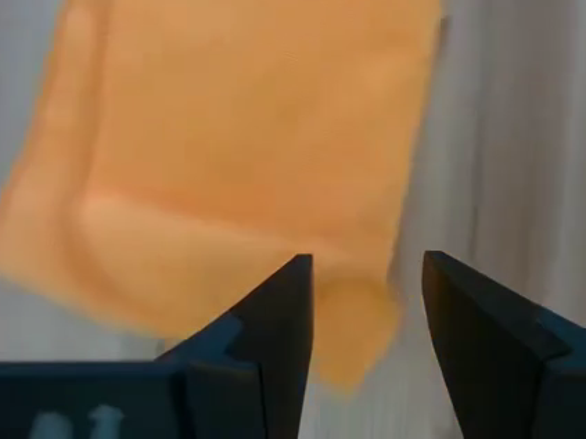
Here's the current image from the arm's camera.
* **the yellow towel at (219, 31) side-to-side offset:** Left: 53 mm.
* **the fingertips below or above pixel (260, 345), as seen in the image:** Above.
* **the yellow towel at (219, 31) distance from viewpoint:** 181 mm.
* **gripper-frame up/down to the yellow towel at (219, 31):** Up: 56 mm.
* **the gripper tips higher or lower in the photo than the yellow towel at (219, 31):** Lower.
